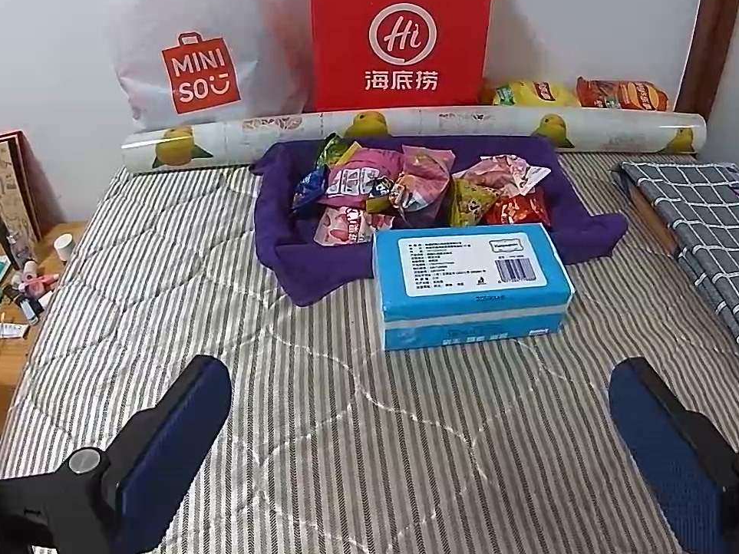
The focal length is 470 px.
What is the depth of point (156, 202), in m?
0.514
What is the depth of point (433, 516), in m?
0.271
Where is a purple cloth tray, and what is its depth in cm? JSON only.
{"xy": [306, 268], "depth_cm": 40.6}
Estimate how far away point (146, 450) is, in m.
0.069
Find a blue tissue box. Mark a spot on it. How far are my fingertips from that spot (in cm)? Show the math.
Where the fingertips would meet: pixel (419, 351), depth ≈ 13.1 cm
Blue tissue box: pixel (447, 285), depth ≈ 36.1 cm
Ahead = object depth - fingertip depth = 36.1 - 13.1 = 23.0 cm
Right of the fingertips ≈ 2.2 cm
Down from the fingertips ≈ 0.9 cm
Distance = √(ahead² + right² + down²) = √(23.0² + 2.2² + 0.9²) = 23.1 cm
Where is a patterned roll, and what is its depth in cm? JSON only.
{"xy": [575, 129], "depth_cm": 62.2}
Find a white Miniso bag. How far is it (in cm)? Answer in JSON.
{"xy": [196, 25], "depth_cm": 47.0}
